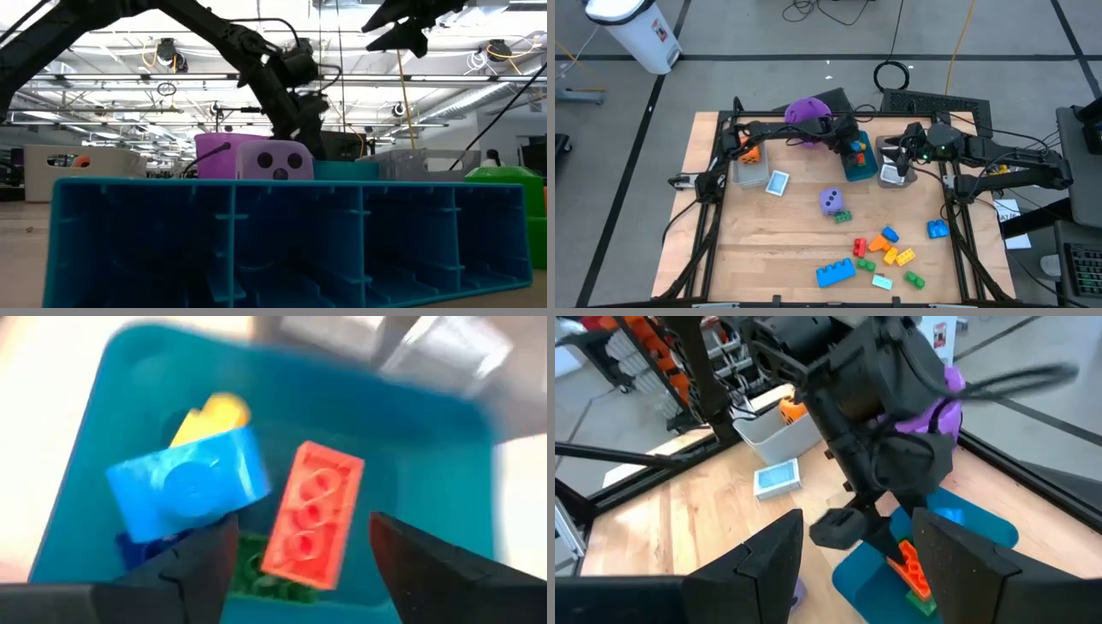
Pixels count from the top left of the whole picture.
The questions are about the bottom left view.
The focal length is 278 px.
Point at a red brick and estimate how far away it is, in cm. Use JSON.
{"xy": [312, 522], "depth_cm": 13.2}
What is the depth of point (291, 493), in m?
0.131
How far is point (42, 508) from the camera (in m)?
0.152
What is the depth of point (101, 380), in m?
0.107
